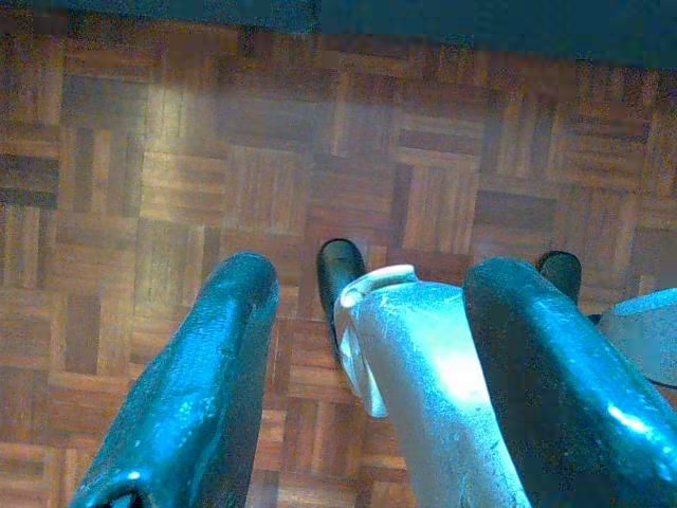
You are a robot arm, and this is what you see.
Prompt: Where along the depth axis is the surface at (109, 404), counting from the camera? Report lengths in cm. Just the number.
Response: 66.1

Prompt: distance camera the surface at (360, 116)
Report lengths in cm. Just the number.
Response: 62.8

Prompt: How far away does the surface at (614, 302) sit from the point where this was shot? Report lengths in cm. Just the number.
Response: 66.1

Prompt: Quick one: depth of the surface at (129, 341)? Report lengths in cm. Just the number.
Response: 65.2

Prompt: need distance the surface at (614, 302) to the surface at (109, 404)
Report lengths in cm. Just the number.
Response: 80.8

Prompt: What is the distance between the surface at (13, 329) and the surface at (360, 116), measured point to point? Report lengths in cm. Just the number.
Response: 62.4

